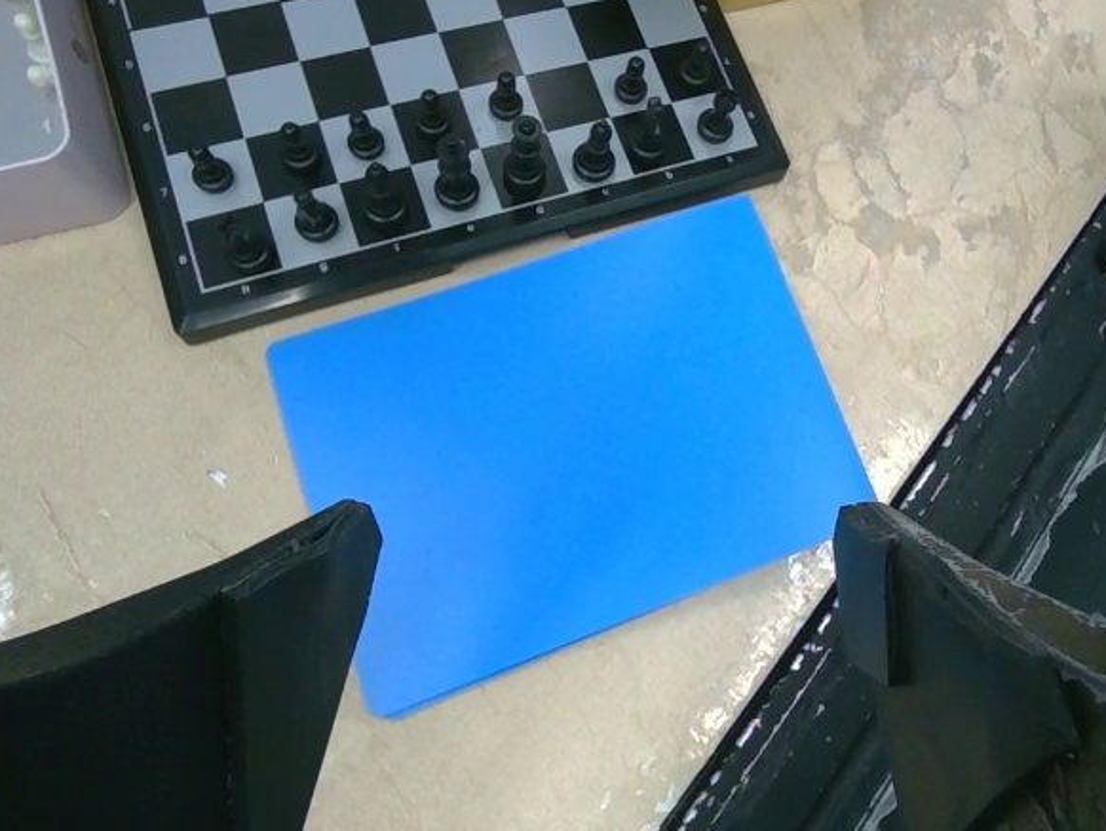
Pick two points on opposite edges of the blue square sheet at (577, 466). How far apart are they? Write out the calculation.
True size ≈ 15.7 cm
Edge pixels: (514, 270), (627, 619)
Apparent size = √((627 - 514)² + (619 - 270)²) = 367 px
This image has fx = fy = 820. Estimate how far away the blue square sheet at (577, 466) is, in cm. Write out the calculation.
Depth = focal length · true size / apparent size = 820 · 15.7 / 367 = 35.1 cm
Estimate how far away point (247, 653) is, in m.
0.099
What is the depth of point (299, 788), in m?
0.115
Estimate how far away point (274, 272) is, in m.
0.335
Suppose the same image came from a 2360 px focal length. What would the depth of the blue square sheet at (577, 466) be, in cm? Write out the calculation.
Depth = focal length · true size / apparent size = 2360 · 15.7 / 367 = 101.0 cm
